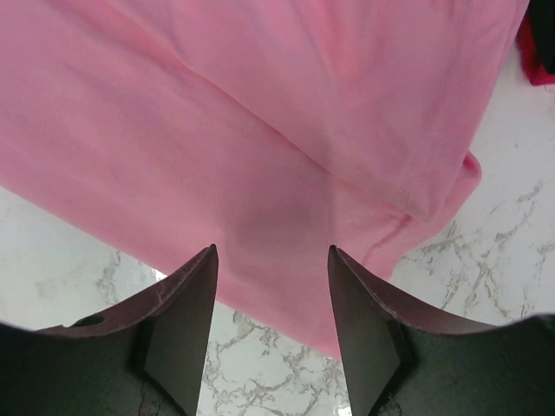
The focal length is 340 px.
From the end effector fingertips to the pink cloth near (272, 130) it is 6.8 cm.
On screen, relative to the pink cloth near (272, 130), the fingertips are lower.
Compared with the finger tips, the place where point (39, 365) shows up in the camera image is lower.
